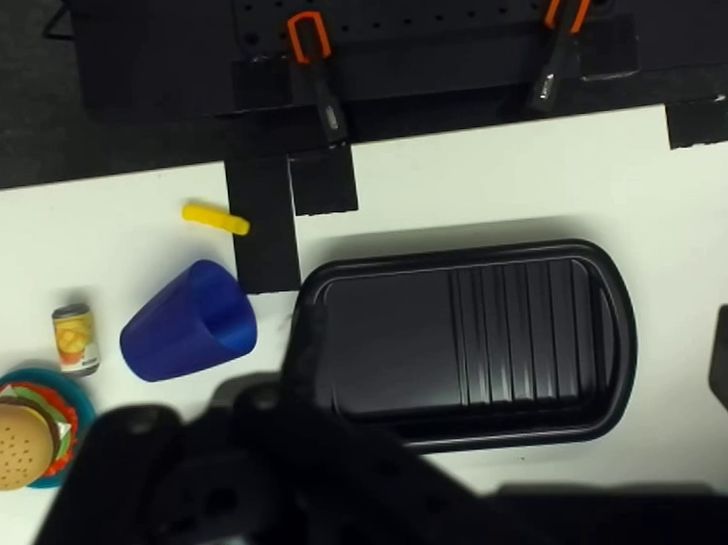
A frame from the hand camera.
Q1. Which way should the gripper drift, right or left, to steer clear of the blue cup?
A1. Right

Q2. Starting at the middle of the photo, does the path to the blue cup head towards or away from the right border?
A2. Away from

